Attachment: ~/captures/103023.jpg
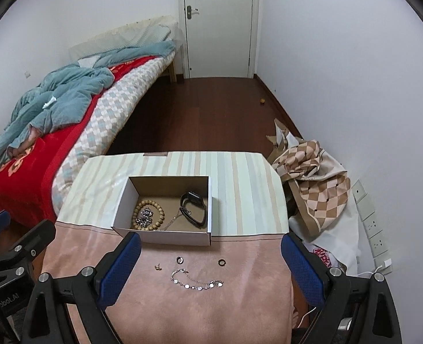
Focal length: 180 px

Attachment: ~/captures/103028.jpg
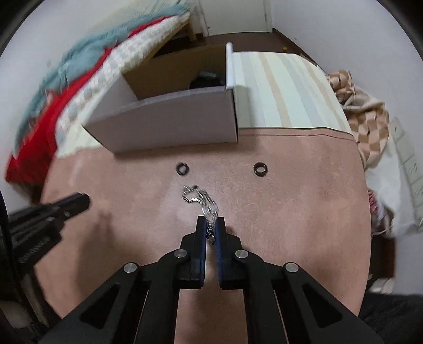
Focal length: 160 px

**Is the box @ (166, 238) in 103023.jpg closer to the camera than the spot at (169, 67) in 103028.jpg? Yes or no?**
no

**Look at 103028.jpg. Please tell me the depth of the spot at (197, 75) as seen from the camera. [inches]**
8.0 inches

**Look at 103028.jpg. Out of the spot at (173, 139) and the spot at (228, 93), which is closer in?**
the spot at (228, 93)

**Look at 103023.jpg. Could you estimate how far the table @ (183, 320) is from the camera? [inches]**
8.7 inches

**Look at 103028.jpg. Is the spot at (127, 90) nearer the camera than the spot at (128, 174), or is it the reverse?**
the spot at (128, 174)

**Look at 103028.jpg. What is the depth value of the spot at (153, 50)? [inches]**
25.3 inches

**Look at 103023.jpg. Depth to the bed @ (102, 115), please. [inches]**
25.1 inches

